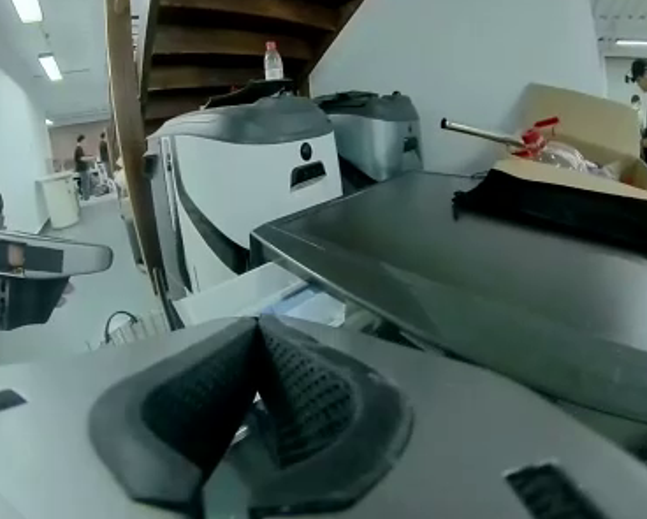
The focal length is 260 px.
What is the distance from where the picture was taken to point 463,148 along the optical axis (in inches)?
53.35

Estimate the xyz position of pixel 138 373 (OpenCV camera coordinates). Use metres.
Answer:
(-0.050, 0.036, 0.065)

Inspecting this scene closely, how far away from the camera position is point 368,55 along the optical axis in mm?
1352

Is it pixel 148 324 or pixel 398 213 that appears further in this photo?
pixel 148 324

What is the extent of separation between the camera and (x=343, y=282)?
26.8 centimetres

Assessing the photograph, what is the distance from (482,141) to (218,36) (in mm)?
1564

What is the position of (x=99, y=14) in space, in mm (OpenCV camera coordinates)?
(-2274, -2439, 1349)

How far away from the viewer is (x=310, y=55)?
150.9cm

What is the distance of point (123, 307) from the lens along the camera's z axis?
147.2 cm

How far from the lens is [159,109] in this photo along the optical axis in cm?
127.3

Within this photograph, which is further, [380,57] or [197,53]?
[380,57]

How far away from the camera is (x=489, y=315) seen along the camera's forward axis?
0.695 feet

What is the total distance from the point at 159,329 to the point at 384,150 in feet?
3.847

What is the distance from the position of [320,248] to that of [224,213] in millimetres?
416

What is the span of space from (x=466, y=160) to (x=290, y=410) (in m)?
1.618

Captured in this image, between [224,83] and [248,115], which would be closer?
[248,115]

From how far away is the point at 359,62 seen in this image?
1.410m

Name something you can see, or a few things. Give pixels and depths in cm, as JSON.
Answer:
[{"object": "drawer", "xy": [275, 307], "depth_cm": 33.0}]
